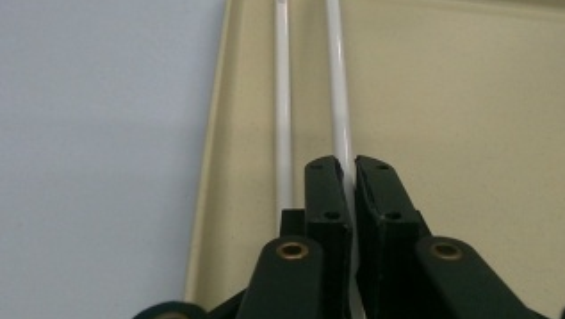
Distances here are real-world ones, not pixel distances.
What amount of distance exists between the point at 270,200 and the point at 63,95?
9.7 centimetres

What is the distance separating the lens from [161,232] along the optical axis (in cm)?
13.1

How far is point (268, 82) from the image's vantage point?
6.92 inches

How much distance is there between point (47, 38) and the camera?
0.605 ft

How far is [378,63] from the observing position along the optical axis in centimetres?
19.4

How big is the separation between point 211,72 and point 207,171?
2.63 inches

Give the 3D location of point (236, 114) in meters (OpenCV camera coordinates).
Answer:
(-0.019, -0.018, 0.161)

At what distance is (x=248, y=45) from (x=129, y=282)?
0.121 metres

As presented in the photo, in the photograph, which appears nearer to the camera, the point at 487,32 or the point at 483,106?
the point at 483,106

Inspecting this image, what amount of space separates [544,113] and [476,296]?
16.8 cm

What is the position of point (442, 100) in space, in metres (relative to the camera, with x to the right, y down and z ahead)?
(0.077, -0.028, 0.181)

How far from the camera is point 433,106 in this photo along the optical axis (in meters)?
0.178

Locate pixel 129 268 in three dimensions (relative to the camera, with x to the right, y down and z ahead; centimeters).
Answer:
(-4.7, 3.4, 12.2)

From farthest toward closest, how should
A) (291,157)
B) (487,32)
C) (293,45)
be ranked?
(487,32)
(293,45)
(291,157)

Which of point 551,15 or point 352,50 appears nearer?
point 352,50

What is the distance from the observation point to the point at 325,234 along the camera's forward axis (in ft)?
0.254

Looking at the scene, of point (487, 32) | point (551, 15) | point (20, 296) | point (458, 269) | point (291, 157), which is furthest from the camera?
point (551, 15)

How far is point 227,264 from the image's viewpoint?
4.84 inches

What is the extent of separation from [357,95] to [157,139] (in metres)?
0.089

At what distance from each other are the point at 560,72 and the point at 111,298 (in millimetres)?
243

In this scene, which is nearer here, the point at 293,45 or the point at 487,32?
the point at 293,45

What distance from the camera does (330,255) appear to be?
0.078 metres

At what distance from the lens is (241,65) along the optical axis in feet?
0.591
